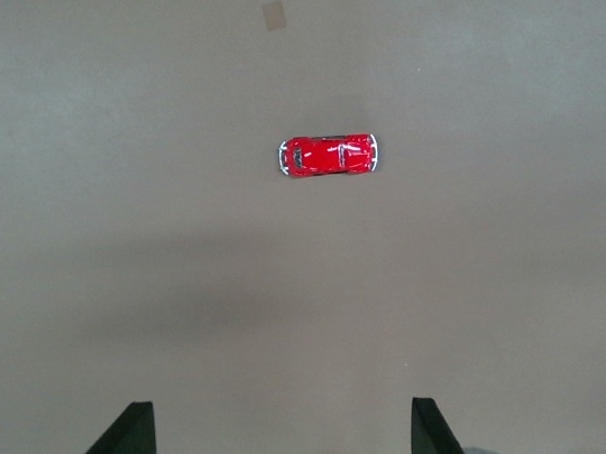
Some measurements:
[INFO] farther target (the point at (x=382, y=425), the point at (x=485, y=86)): the point at (x=382, y=425)
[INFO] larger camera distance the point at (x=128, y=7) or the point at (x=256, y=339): the point at (x=256, y=339)
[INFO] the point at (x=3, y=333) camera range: 62.6 cm
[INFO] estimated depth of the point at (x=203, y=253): 57.7 cm
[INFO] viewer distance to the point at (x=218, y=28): 51.5 cm
